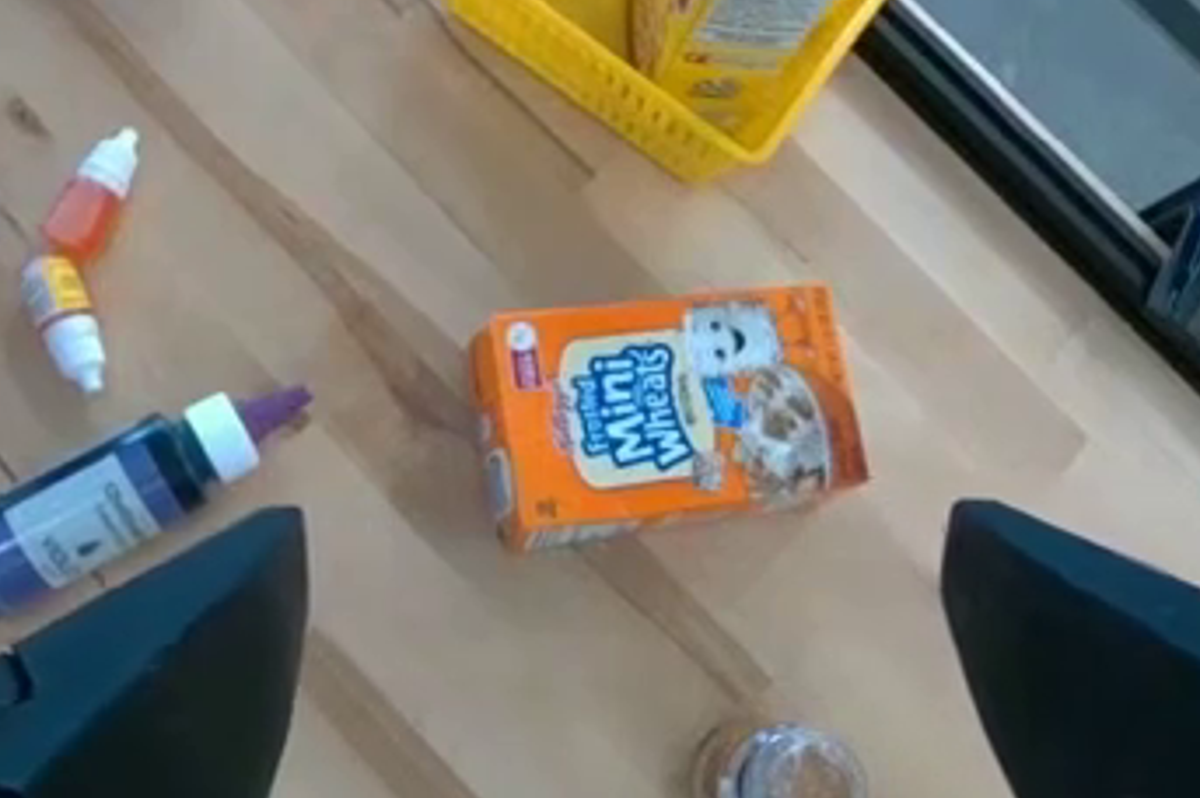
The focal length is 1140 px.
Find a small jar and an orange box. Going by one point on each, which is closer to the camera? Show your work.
Small jar: pixel (774, 775), depth ≈ 33.5 cm
Orange box: pixel (666, 407), depth ≈ 37.6 cm
Compare the depths: 33.5 < 37.6
Closer to the camera: small jar
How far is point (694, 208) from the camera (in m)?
0.448
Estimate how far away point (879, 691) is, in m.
0.405
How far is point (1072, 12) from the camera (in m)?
1.592
